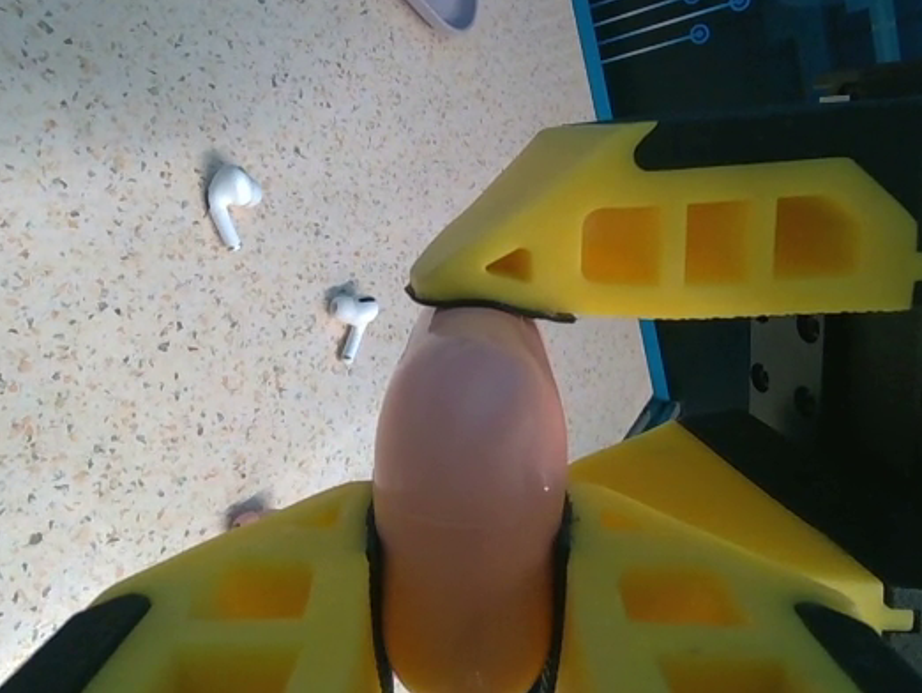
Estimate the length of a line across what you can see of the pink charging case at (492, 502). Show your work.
Actual size ≈ 1.9 cm
Edge pixels: (375, 502), (562, 502)
Apparent size = 562 - 375 = 187 px
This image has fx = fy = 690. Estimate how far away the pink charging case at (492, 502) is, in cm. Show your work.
Depth = focal length × actual size / apparent size = 690 × 1.9 / 187 = 7.0 cm
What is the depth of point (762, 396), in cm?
15.0
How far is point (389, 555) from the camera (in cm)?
7.1
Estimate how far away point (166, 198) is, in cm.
25.4
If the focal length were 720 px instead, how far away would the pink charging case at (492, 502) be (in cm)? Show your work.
Depth = focal length × actual size / apparent size = 720 × 1.9 / 187 = 7.3 cm
